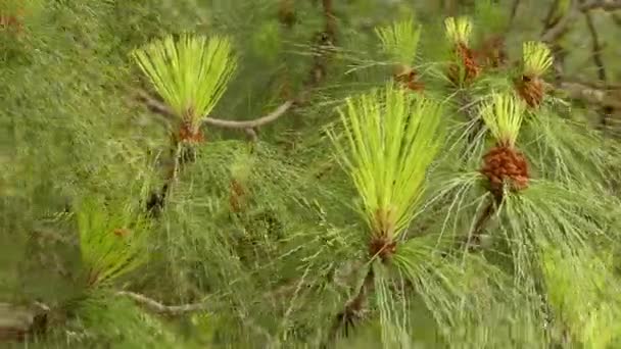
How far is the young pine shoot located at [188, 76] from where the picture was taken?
Around 1.45 m.
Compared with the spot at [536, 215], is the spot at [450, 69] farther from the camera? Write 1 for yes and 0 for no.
1
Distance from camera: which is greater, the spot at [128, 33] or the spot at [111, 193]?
The spot at [128, 33].
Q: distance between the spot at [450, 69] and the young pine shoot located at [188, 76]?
Around 0.42 m.
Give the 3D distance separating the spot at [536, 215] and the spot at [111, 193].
Around 0.51 m.
